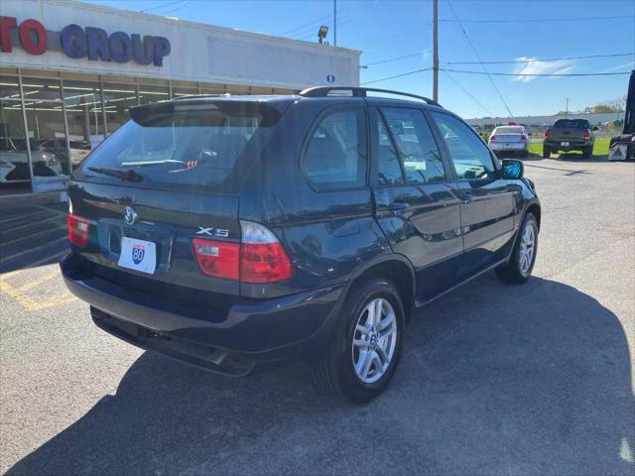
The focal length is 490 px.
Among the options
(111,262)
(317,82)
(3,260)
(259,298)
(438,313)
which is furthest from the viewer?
(317,82)

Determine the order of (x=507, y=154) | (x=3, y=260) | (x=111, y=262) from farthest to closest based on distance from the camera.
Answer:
1. (x=507, y=154)
2. (x=3, y=260)
3. (x=111, y=262)

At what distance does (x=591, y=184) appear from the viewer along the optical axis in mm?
13617

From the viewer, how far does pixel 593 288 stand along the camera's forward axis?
5074mm

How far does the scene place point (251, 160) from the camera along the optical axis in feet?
7.82

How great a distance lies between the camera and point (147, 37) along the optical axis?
12844 mm

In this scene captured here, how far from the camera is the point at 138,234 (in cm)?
266

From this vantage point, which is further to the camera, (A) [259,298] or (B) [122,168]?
(B) [122,168]

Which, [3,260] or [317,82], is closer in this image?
[3,260]

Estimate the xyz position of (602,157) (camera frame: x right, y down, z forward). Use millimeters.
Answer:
(14412, -4085, 24859)

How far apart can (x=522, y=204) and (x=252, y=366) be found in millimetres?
3550

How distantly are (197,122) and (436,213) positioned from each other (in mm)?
1705

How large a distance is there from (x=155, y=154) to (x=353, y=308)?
152 centimetres

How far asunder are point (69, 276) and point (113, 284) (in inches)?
16.1

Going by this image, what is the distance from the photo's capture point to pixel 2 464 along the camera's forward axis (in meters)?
2.45

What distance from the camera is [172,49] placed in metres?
13.7

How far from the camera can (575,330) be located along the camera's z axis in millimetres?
4059

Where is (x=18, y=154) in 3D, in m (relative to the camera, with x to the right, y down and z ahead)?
(-7.37, -2.07, 12.12)

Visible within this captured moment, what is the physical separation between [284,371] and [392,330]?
0.79 m

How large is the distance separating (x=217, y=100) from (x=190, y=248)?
2.84 feet

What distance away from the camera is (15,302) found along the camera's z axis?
4.64m

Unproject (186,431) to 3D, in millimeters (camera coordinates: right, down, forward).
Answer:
(-720, 1062, 2693)

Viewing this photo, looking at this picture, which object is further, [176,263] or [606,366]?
[606,366]
